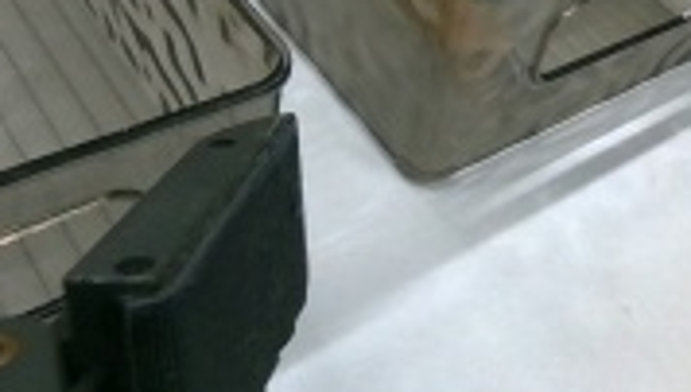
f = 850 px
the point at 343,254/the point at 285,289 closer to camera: point at 285,289
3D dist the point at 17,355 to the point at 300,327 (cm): 15.8
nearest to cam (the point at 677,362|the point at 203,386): point at 203,386
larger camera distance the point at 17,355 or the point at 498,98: point at 498,98
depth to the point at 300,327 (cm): 22.7
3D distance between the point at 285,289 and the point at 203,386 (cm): 2.3
